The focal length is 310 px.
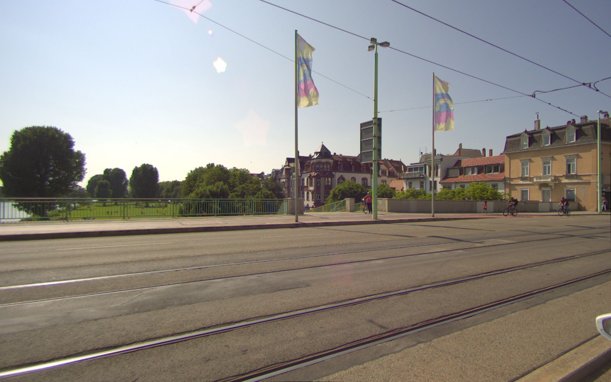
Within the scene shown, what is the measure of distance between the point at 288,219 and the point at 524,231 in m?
10.5

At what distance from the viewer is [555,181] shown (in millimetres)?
41451

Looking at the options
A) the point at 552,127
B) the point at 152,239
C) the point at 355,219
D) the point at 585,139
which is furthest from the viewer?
the point at 552,127

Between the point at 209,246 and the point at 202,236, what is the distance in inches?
82.5

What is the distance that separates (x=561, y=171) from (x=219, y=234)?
152ft

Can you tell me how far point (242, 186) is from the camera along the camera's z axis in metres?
66.8

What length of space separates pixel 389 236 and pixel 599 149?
4396 cm

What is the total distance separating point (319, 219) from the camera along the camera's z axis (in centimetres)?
1686

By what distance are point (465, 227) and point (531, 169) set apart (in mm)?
38558

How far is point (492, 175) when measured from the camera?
162 ft

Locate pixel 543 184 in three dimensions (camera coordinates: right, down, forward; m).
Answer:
(32.09, -1.20, 42.72)

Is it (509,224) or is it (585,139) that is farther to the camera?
(585,139)

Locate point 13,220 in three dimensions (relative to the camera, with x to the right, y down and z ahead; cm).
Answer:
(-1306, 115, 1392)

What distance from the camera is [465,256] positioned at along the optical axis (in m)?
7.22

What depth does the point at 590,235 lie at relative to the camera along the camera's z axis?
11.4 m

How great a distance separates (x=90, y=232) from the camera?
11.6m

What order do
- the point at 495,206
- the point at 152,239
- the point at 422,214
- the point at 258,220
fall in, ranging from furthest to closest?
the point at 495,206 > the point at 422,214 > the point at 258,220 > the point at 152,239

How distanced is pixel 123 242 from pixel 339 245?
645cm

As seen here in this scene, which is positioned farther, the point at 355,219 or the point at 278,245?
the point at 355,219

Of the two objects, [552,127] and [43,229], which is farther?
[552,127]

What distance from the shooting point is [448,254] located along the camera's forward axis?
750cm

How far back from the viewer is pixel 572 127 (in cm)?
3974

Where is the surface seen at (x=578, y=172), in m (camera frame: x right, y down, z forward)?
(33.72, -2.49, 39.08)
